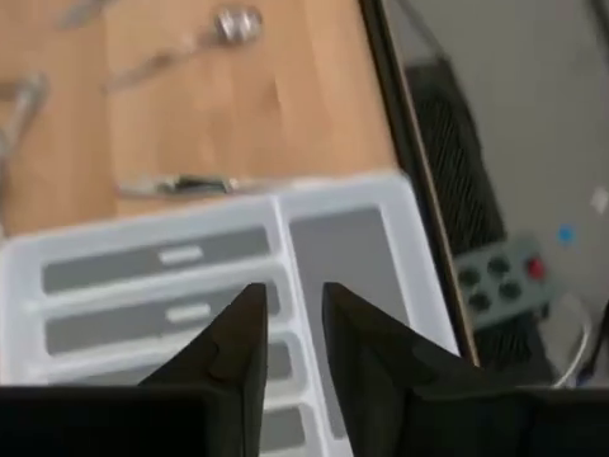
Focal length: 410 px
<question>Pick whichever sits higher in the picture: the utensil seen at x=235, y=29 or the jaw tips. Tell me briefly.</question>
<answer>The utensil seen at x=235, y=29 is higher in the picture.</answer>
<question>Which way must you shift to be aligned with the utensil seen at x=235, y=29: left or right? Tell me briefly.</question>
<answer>Left, no doubt.</answer>
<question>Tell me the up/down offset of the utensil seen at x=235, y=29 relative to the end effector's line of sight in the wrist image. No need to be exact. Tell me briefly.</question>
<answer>Shift 4 inches up to line up.</answer>
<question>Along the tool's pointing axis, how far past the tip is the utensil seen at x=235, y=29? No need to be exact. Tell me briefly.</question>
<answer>17 inches in the pointing direction.</answer>
